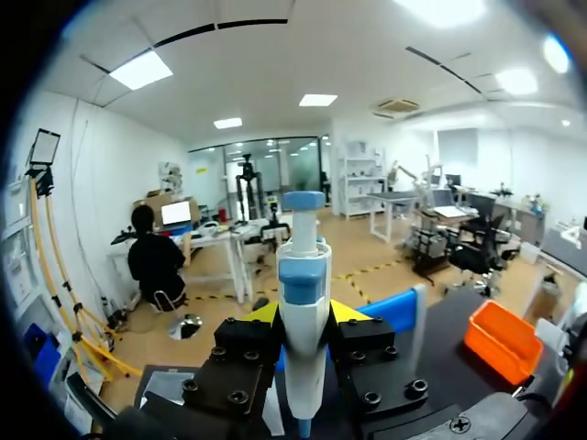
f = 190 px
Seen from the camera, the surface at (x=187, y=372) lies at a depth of 32.5 cm.
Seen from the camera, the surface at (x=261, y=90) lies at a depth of 245.6 cm.
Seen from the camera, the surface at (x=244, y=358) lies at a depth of 6.4 cm.
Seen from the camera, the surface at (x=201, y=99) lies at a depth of 228.2 cm.
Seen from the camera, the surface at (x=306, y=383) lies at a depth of 9.3 cm.
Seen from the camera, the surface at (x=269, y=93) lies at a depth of 264.9 cm.
